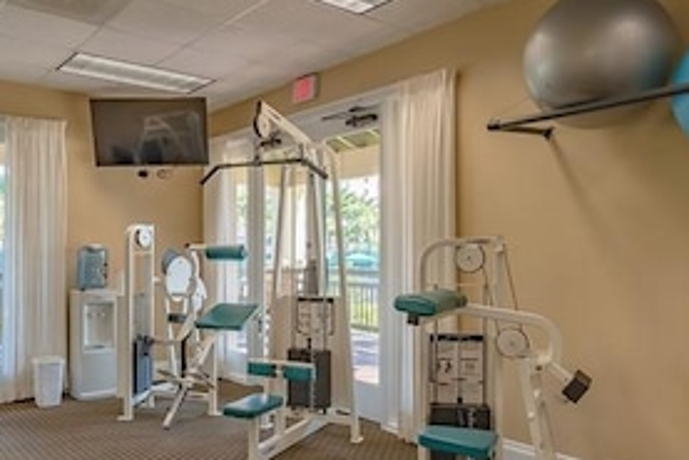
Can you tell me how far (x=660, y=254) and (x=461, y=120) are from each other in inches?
60.4

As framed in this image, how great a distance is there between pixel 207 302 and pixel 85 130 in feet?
6.85

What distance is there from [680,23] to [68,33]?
3.78 m

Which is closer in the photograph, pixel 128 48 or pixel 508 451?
pixel 508 451

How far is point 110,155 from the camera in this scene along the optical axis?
5.09m

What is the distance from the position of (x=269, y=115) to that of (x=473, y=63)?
141 centimetres

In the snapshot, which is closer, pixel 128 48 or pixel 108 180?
pixel 128 48

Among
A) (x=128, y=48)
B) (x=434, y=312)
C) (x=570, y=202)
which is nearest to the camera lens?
(x=434, y=312)

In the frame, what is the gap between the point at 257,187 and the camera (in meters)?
6.03

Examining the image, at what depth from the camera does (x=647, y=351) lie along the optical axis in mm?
3131

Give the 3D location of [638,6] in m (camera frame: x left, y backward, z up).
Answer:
(-1.31, -2.84, 1.00)

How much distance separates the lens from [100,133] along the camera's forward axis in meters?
5.06

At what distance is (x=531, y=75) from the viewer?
10.0 ft

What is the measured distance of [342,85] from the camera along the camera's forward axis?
16.4ft

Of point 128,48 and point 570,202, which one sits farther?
point 128,48

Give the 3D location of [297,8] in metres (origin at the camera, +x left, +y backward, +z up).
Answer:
(0.31, -3.91, 1.40)

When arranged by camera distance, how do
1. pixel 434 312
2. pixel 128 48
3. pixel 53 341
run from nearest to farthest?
pixel 434 312 < pixel 128 48 < pixel 53 341

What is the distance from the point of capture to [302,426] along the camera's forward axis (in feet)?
14.0

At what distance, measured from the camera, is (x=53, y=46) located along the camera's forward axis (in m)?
4.51

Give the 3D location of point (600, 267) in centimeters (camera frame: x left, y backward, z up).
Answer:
(-137, -334, -21)

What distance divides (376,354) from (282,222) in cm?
144

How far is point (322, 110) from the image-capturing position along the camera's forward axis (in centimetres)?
515

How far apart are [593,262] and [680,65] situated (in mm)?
1088
